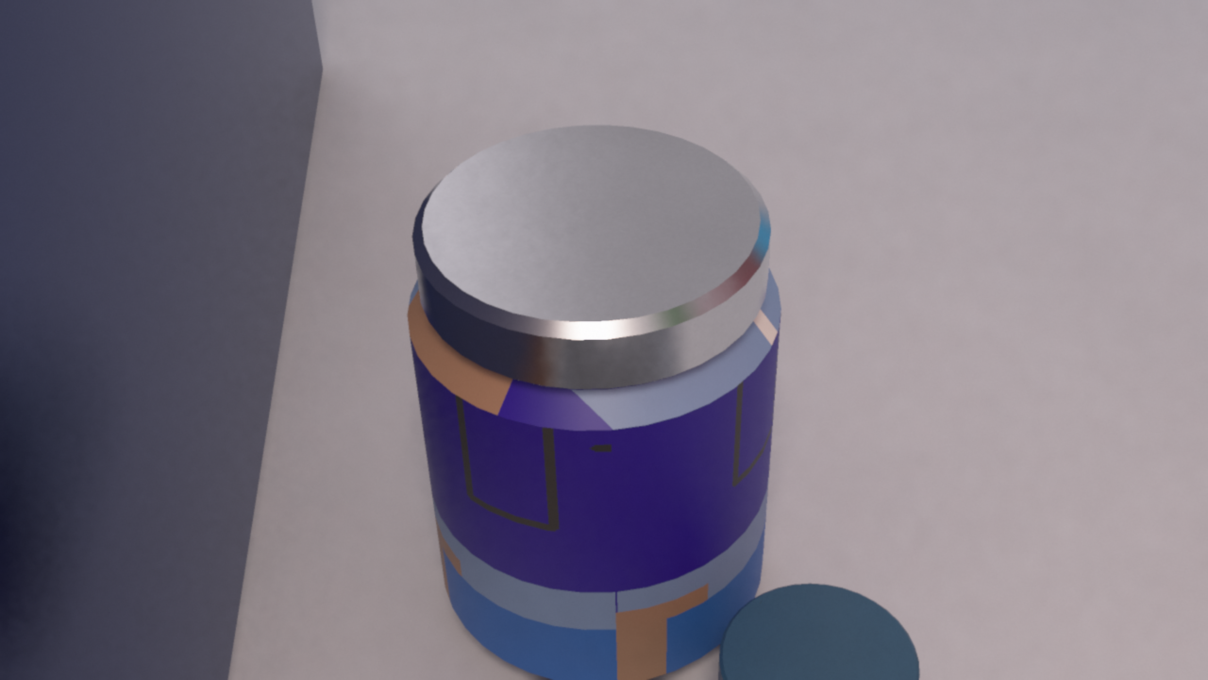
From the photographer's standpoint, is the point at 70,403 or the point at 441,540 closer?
the point at 70,403

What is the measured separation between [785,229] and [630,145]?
150 mm

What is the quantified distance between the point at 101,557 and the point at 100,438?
0.061ft

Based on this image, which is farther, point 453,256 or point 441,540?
point 441,540

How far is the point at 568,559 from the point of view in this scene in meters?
0.271

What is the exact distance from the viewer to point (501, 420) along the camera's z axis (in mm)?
252

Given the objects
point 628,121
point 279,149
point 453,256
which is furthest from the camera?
point 628,121

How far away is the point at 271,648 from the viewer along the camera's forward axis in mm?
311

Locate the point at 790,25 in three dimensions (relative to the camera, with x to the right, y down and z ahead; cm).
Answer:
(6.6, -11.1, 51.5)

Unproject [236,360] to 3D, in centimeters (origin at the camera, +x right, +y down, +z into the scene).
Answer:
(-8.3, 0.5, 33.0)

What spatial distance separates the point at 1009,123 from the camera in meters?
0.463

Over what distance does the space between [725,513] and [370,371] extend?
0.442ft

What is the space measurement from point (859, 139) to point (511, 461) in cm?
23.8

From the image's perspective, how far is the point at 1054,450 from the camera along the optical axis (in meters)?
0.351

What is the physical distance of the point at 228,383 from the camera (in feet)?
1.053

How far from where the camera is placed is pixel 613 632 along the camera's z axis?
0.931 feet

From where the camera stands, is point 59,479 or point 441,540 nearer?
point 59,479

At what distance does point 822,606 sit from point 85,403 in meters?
0.141

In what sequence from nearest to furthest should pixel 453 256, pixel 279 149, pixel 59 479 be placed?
pixel 59 479, pixel 453 256, pixel 279 149

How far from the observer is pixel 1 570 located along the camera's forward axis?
18.4 centimetres

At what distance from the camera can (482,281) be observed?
0.814 feet

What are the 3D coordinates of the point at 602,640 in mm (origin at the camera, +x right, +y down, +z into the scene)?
(0, 59, 285)

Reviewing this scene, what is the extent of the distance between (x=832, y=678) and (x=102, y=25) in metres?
0.172
